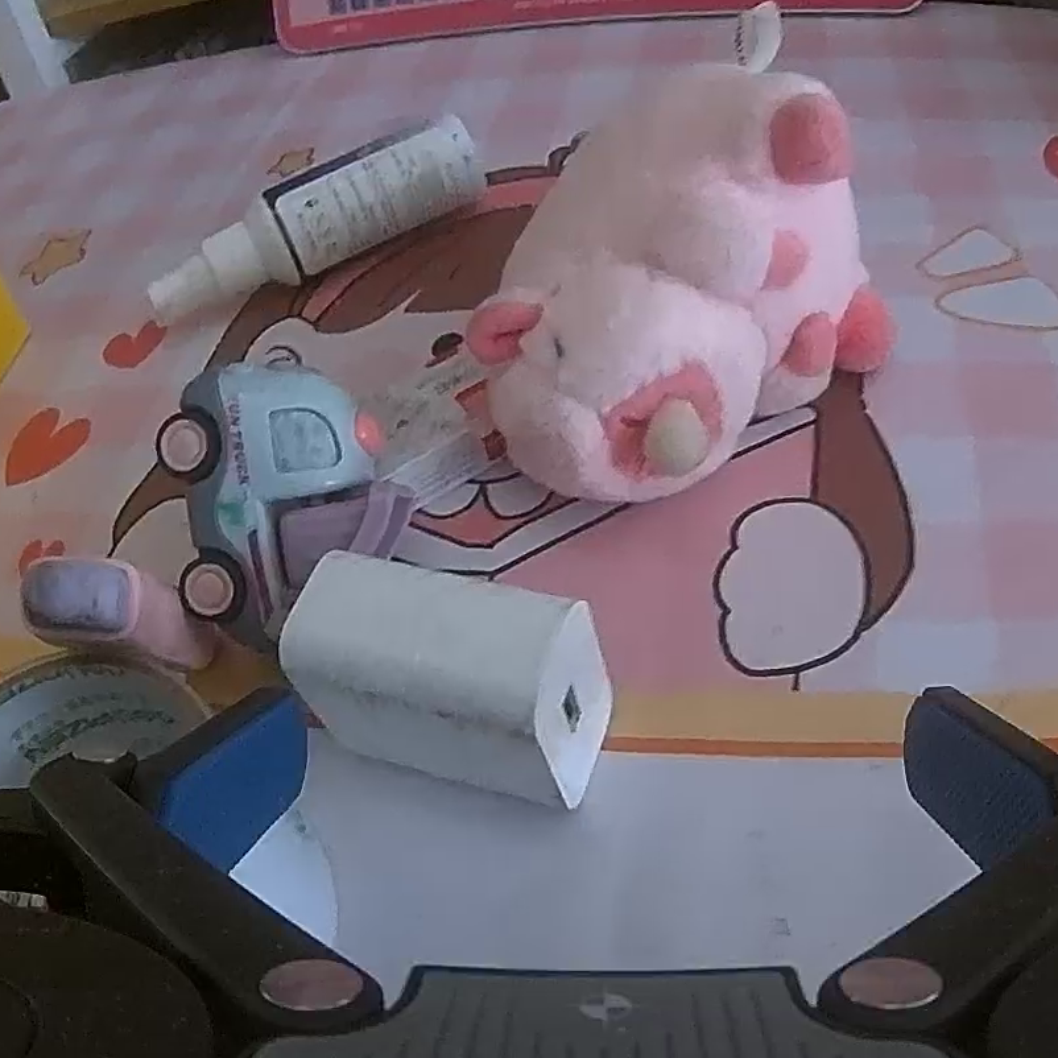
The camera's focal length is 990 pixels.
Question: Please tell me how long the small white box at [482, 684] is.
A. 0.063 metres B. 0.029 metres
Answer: A

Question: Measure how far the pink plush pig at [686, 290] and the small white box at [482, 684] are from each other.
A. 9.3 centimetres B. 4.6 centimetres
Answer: A

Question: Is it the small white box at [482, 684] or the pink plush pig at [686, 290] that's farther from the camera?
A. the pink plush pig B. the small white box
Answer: A

